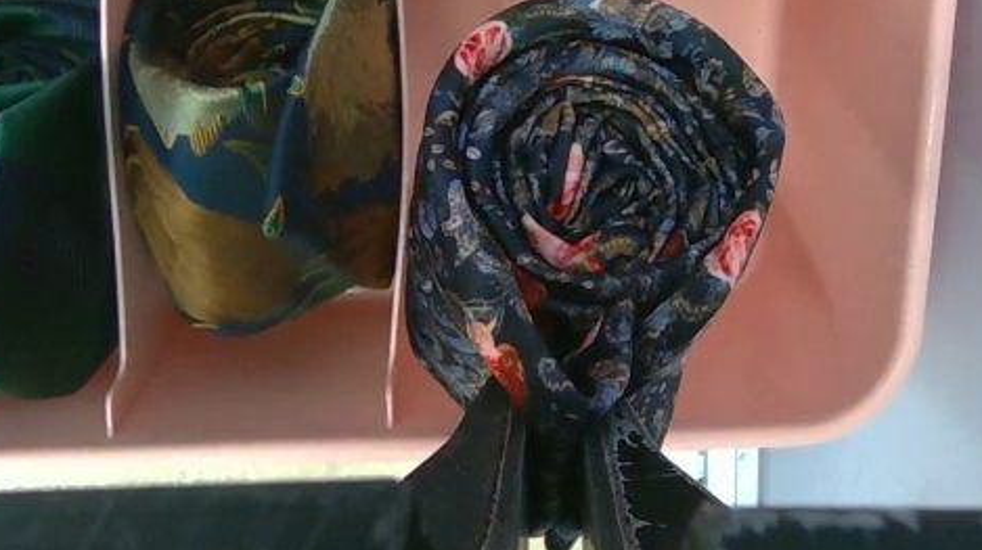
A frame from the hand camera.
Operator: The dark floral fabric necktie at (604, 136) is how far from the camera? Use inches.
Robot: 5.3 in
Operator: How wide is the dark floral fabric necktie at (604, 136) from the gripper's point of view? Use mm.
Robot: 49 mm
